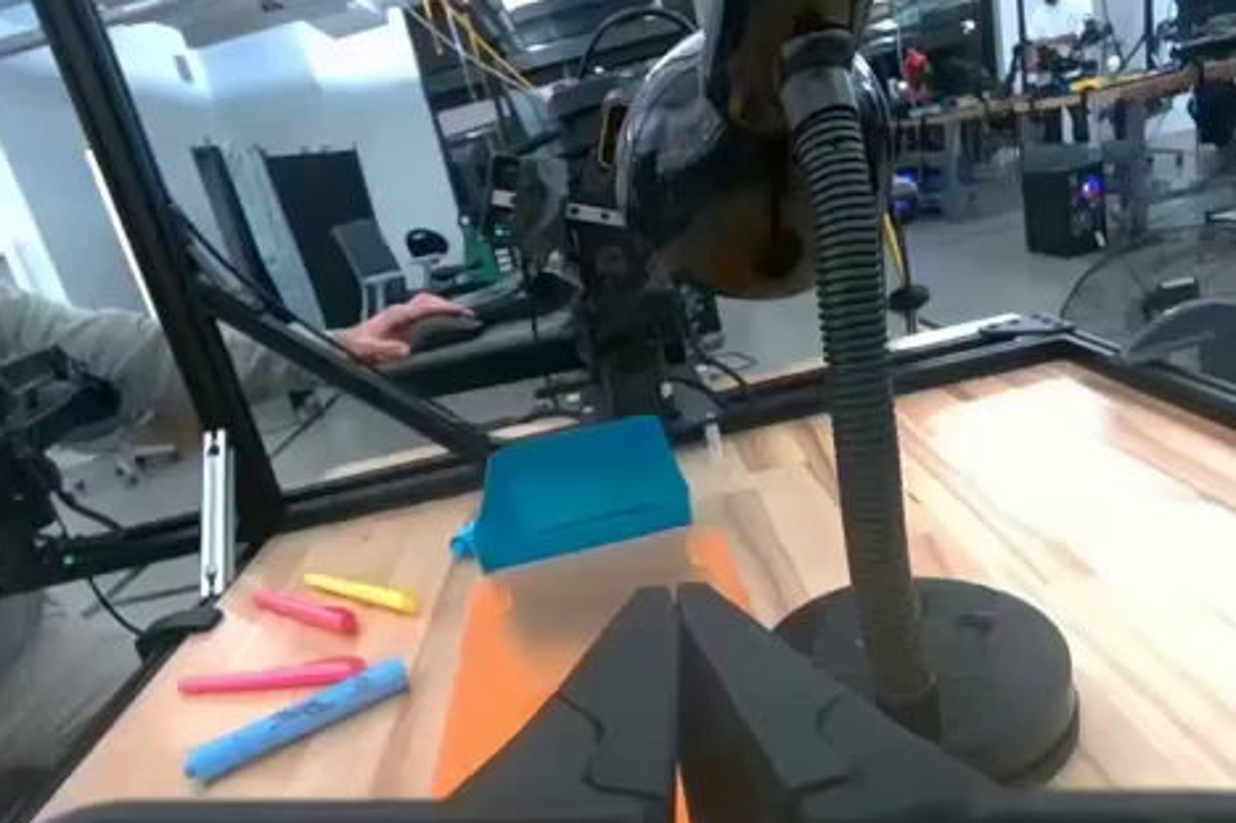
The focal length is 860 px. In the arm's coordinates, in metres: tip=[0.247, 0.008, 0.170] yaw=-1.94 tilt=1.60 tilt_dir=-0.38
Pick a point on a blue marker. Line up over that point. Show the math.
Blue marker: at (369, 689)
Spot straight below the gripper: below the image
Offset right in the image ≈ -0.176 m
Offset up in the image ≈ 0.311 m
Image right, in the arm's axes = (cos(yaw), sin(yaw)) = (cos(-1.94), sin(-1.94)) = (-0.361, -0.933)
Image up, in the arm's axes = (-sin(yaw), cos(yaw)) = (0.933, -0.361)
Move = offset right * image right + offset up * image up = -0.176 * (-0.361, -0.933) + 0.311 * (0.933, -0.361) = (0.354, 0.052) m
New position = tip + move = (0.247, 0.008) + (0.354, 0.052) = (0.601, 0.060) m
Length of the move = sqrt(0.354^2 + 0.052^2) = 0.358 m
Lined up already (within 0.02 m)? 0.358 >= 0.02, so no
